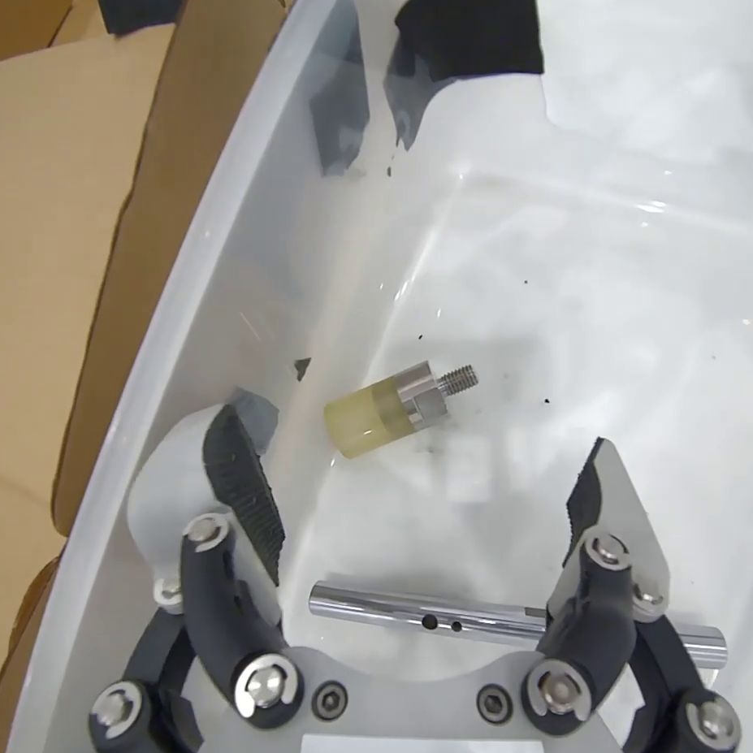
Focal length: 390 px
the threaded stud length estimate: 6cm
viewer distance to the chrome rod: 15cm
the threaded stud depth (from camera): 15cm
